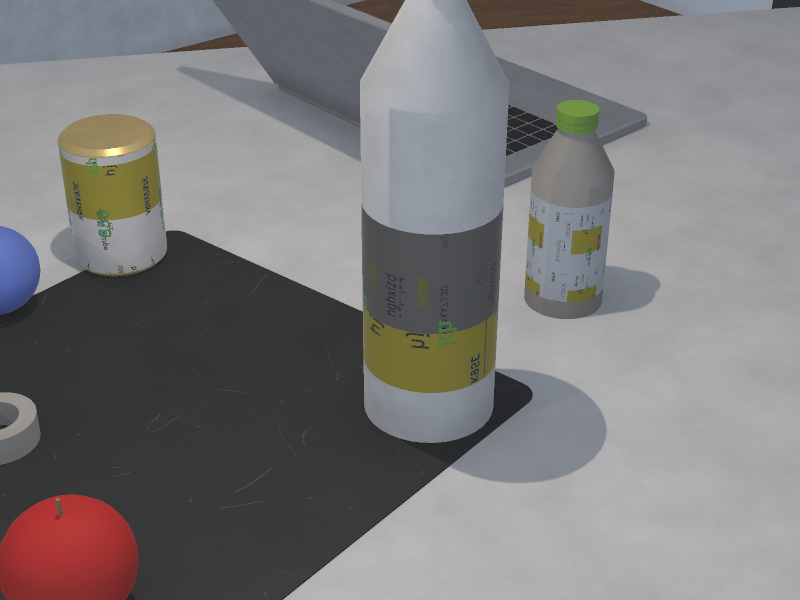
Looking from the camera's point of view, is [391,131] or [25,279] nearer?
[391,131]

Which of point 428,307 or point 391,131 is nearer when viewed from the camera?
point 391,131

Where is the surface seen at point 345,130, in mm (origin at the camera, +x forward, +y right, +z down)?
(1279, -53, -165)

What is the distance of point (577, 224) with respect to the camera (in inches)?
37.23

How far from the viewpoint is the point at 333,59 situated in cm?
117.3

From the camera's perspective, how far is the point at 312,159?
1.224m

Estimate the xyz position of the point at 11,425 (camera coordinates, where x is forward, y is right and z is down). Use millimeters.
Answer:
(840, -249, 80)

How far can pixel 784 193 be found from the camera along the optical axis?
1167 mm

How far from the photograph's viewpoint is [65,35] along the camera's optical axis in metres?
3.507

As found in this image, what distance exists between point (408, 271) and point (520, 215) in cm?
35.6

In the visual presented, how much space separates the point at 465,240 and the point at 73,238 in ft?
1.279

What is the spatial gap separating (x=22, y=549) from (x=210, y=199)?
1.710 ft

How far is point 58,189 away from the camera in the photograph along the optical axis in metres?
1.169

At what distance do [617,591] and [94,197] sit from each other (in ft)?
1.640

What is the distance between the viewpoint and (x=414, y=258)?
78.6cm

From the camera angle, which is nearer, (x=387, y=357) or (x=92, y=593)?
(x=92, y=593)

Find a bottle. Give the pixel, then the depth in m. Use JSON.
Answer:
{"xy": [569, 217], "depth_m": 0.943}

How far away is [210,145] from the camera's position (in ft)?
4.098
